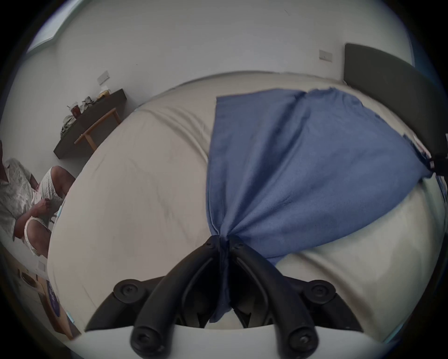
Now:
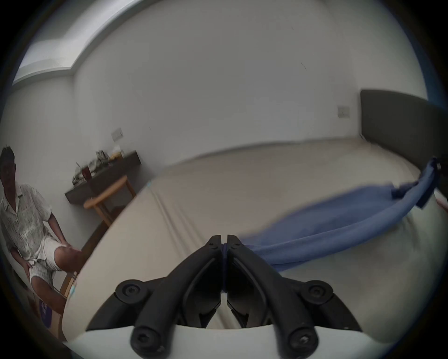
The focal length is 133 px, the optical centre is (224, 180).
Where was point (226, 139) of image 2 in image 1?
[210, 67]
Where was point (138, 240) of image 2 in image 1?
[127, 132]
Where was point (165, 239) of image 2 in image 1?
[152, 120]
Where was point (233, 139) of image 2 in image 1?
[217, 67]
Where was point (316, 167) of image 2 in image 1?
[291, 81]
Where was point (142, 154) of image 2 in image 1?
[128, 91]
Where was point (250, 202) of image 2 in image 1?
[228, 91]
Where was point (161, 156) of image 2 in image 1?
[146, 89]
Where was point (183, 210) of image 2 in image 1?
[169, 105]
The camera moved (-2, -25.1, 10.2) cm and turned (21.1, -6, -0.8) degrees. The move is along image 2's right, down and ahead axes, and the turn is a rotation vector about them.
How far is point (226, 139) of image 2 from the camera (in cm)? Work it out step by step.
Same point in image 1: (210, 67)
Lens distortion: too large to triangulate
Estimated depth ~ 105.7 cm
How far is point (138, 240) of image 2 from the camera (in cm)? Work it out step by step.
Same point in image 1: (127, 132)
Lens distortion: too large to triangulate
Estimated depth ~ 39.4 cm
